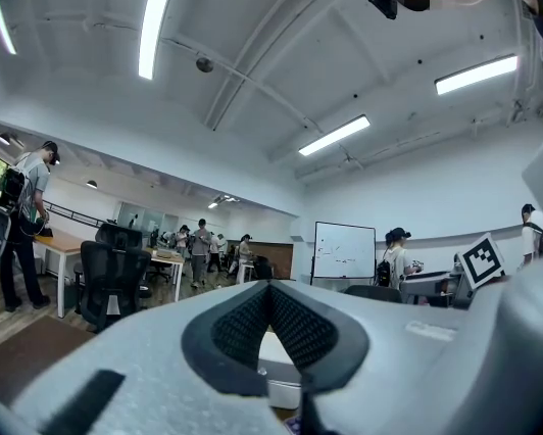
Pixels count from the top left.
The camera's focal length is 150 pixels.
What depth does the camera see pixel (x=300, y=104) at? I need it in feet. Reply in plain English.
Pixel (x=300, y=104) sits about 7.0 feet away.
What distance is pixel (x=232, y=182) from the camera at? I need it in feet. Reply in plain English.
9.8 feet.
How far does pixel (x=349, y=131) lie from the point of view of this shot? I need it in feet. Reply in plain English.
5.9 feet or so.
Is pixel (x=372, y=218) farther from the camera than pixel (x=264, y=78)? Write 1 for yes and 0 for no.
1
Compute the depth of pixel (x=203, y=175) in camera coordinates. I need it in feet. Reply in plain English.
It's roughly 8.6 feet from the lens.
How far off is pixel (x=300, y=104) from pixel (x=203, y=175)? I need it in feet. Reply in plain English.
Roughly 6.9 feet.
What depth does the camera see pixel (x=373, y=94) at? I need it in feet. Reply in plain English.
Estimated at 5.4 feet.
